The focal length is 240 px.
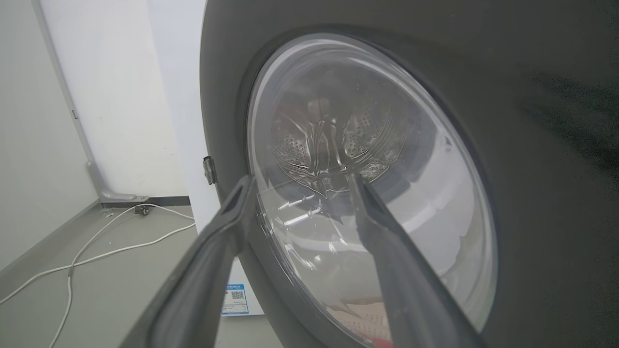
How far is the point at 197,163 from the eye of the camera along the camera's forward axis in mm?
418

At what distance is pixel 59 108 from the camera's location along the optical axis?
0.881 m

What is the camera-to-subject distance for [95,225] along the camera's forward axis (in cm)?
100.2

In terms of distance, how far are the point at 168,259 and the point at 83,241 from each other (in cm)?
41.1

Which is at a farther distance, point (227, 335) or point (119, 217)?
point (119, 217)

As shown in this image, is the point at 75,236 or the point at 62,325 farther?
the point at 75,236

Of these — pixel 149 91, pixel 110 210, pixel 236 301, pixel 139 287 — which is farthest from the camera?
pixel 110 210

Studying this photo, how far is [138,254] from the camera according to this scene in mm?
856

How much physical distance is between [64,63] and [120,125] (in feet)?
0.963

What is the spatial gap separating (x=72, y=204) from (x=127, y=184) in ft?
0.690

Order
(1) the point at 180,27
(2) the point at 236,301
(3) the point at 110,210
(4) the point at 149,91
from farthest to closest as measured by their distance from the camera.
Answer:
(3) the point at 110,210, (4) the point at 149,91, (2) the point at 236,301, (1) the point at 180,27

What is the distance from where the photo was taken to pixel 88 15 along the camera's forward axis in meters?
0.791

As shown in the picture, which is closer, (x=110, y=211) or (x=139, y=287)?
(x=139, y=287)

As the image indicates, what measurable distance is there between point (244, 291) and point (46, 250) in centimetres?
87.4

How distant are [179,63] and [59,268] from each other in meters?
0.957

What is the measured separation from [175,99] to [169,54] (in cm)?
6.6

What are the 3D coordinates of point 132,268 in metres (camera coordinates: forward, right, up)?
(0.795, -0.601, -0.350)

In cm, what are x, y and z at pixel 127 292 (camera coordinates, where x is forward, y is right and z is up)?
(71.2, -55.7, -38.8)

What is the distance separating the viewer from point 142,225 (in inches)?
39.90

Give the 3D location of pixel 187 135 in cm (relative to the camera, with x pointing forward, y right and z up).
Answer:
(39.8, -20.2, 5.4)

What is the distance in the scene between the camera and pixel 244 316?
0.632 metres

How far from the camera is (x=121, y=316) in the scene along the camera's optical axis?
638 mm

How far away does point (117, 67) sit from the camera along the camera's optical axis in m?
0.873
